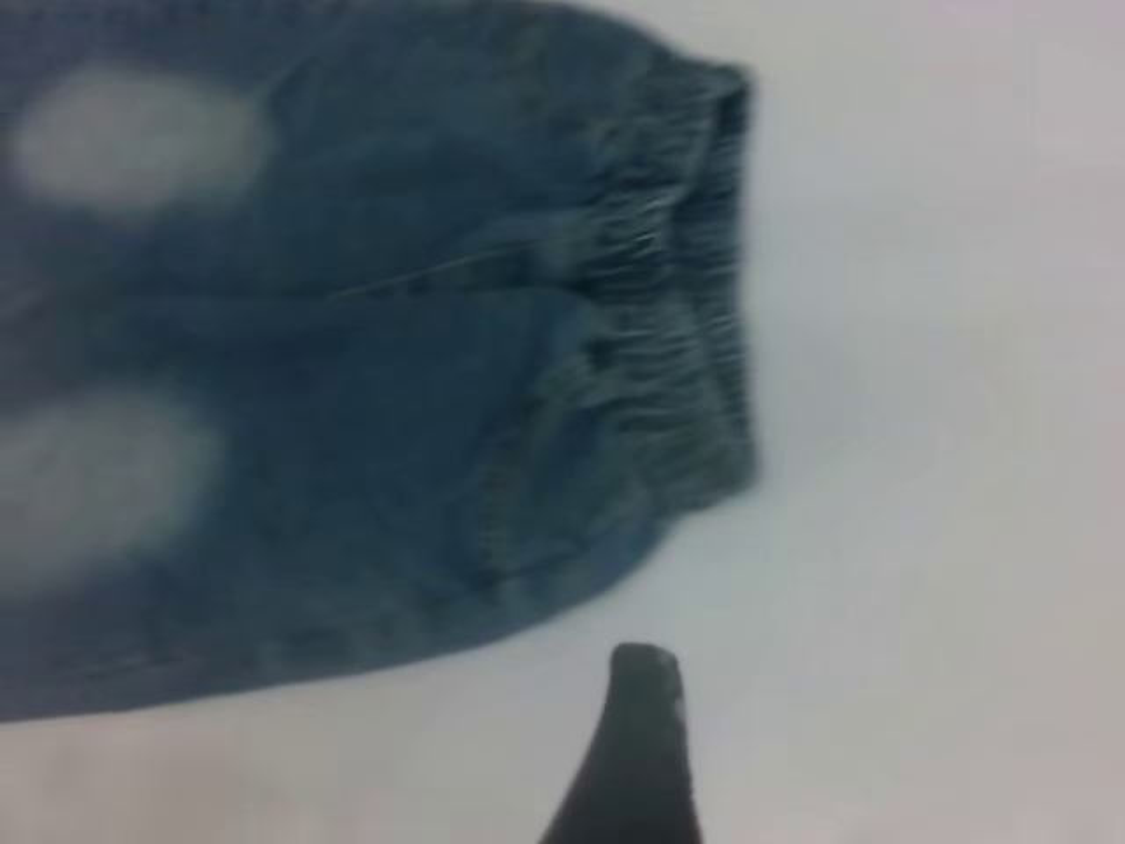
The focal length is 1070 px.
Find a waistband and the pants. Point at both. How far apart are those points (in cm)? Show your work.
Waistband: at (684, 319), depth ≈ 50.7 cm
Pants: at (354, 350), depth ≈ 53.6 cm
Offset in the image plane ≈ 16.3 cm
Depth offset = 53.6 − 50.7 = 2.9 cm
Distance = √(offset in the image plane² + depth offset²) = √(16.3² + 2.9²) = 16.6 cm
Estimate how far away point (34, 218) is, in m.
0.612
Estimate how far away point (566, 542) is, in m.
0.483
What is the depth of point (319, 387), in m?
0.535
